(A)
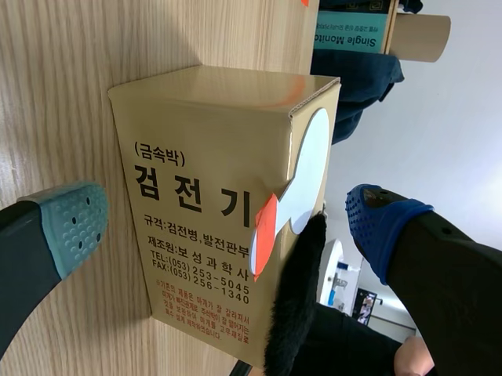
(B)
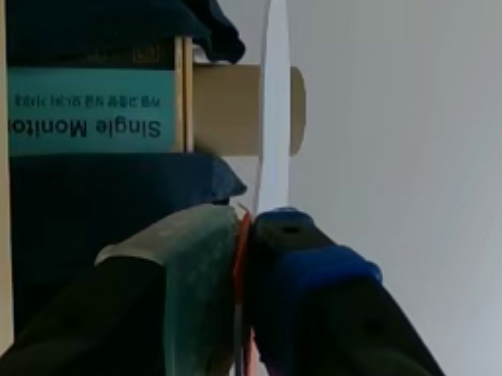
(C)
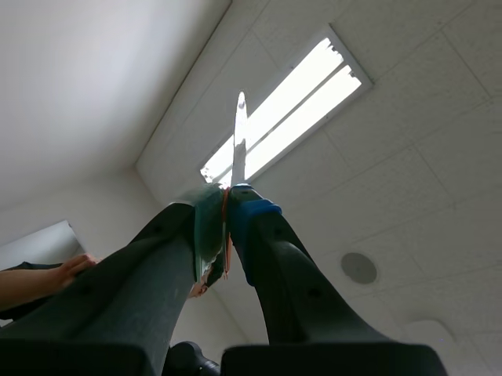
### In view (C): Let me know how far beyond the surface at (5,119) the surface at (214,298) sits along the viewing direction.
That's about 1.373 m.

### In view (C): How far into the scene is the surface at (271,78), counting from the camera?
I'd say 1.588 m.

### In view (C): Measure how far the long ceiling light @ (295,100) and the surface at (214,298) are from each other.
Roughly 1.861 m.

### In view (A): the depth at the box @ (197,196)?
That's 0.163 m.

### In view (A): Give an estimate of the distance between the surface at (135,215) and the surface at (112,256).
Roughly 0.030 m.

